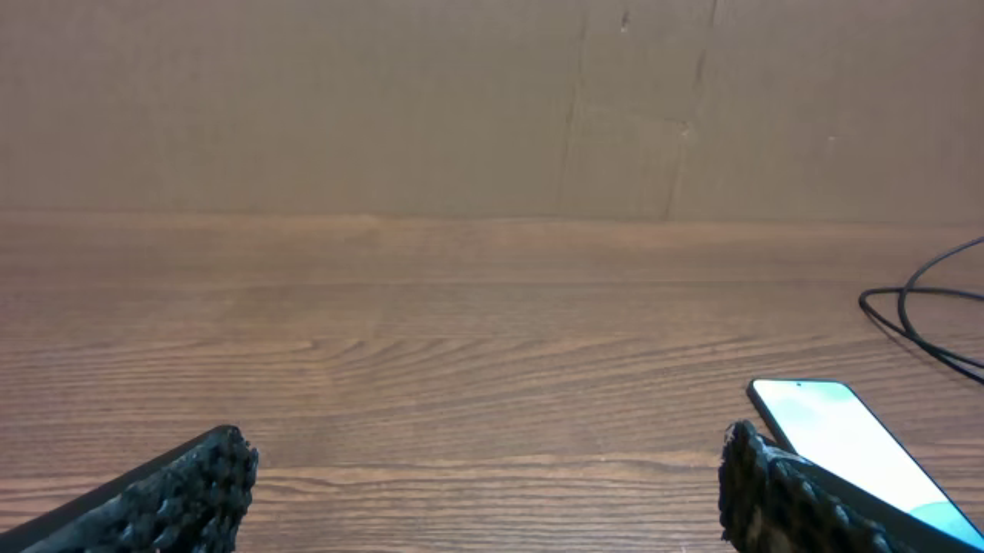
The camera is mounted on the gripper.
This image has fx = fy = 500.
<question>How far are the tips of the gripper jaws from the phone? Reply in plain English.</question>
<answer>33.6 cm, roughly.</answer>
